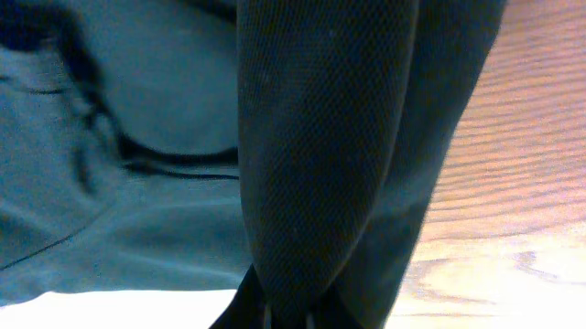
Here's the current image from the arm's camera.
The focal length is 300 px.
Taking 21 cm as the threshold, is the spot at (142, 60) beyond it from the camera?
No.
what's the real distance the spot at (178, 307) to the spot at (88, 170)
12.5 cm.
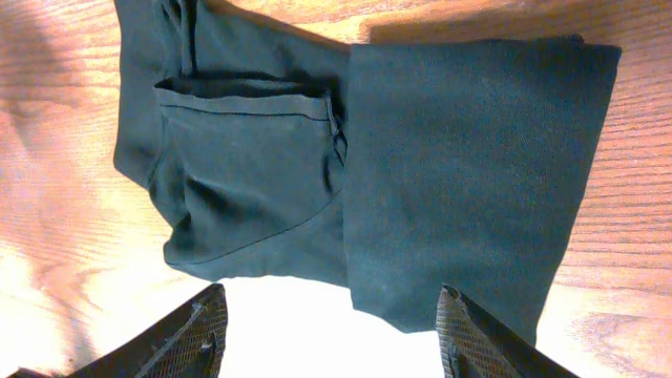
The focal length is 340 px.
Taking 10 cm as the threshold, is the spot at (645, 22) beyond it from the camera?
Yes.
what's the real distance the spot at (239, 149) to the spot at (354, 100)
9.8 cm.
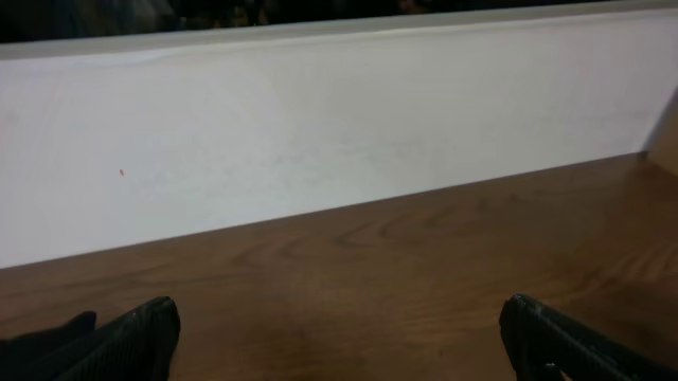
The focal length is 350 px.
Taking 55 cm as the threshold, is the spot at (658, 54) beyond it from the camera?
Yes.
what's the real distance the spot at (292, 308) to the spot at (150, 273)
28.6 cm.
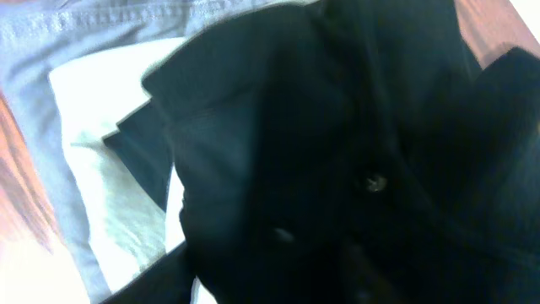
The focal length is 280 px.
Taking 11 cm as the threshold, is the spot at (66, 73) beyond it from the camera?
Yes.
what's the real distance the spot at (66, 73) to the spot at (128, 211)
9.9 cm.
